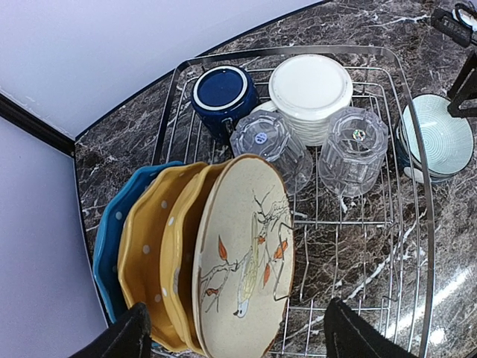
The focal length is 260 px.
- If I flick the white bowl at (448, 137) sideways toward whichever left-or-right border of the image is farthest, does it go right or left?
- Left.
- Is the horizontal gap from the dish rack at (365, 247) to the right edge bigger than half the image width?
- No.
